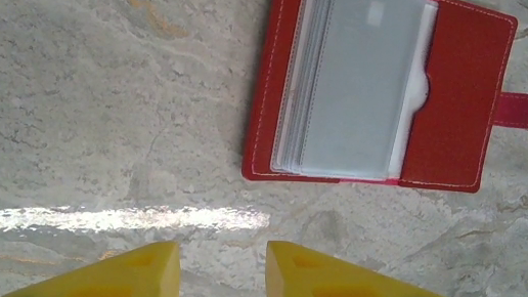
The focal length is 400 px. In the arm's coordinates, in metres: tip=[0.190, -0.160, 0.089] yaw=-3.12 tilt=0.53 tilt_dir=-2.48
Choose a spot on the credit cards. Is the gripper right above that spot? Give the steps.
Credit cards: pixel (360, 76)
Going straight down, the gripper lands at: (140, 174)
Error right in the picture: about 0.103 m
Error up in the picture: about 0.038 m
Picture right, in the arm's axes = (cos(yaw), sin(yaw)) = (cos(-3.12), sin(-3.12)) = (-1.000, -0.022)
Picture up, in the arm's axes = (-sin(yaw), cos(yaw)) = (0.022, -1.000)
Move = error right * picture right + error up * picture up = 0.103 * (-1.000, -0.022) + 0.038 * (0.022, -1.000) = (-0.102, -0.040) m
Target = tip + move = (0.190, -0.160) + (-0.102, -0.040) = (0.088, -0.200) m
Distance to move = sqrt((-0.102)^2 + (-0.040)^2) = 0.110 m
Lined up (within 0.02 m)? 0.110 >= 0.02, so no
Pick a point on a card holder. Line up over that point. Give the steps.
Card holder: pixel (463, 101)
Going straight down, the gripper lands at: (140, 174)
Error right in the picture: about 0.179 m
Error up in the picture: about 0.021 m
Picture right, in the arm's axes = (cos(yaw), sin(yaw)) = (cos(-3.12), sin(-3.12)) = (-1.000, -0.022)
Picture up, in the arm's axes = (-sin(yaw), cos(yaw)) = (0.022, -1.000)
Move = error right * picture right + error up * picture up = 0.179 * (-1.000, -0.022) + 0.021 * (0.022, -1.000) = (-0.179, -0.025) m
Target = tip + move = (0.190, -0.160) + (-0.179, -0.025) = (0.011, -0.185) m
Distance to move = sqrt((-0.179)^2 + (-0.025)^2) = 0.181 m
Lined up to begin with (within 0.02 m)? 0.181 >= 0.02, so no
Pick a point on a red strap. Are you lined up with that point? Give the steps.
Red strap: pixel (521, 110)
Going straight down, the gripper lands at: (140, 174)
Error right in the picture: about 0.228 m
Error up in the picture: about 0.014 m
Picture right, in the arm's axes = (cos(yaw), sin(yaw)) = (cos(-3.12), sin(-3.12)) = (-1.000, -0.022)
Picture up, in the arm's axes = (-sin(yaw), cos(yaw)) = (0.022, -1.000)
Move = error right * picture right + error up * picture up = 0.228 * (-1.000, -0.022) + 0.014 * (0.022, -1.000) = (-0.228, -0.019) m
Target = tip + move = (0.190, -0.160) + (-0.228, -0.019) = (-0.038, -0.179) m
Distance to move = sqrt((-0.228)^2 + (-0.019)^2) = 0.229 m
Lined up (within 0.02 m)? 0.229 >= 0.02, so no
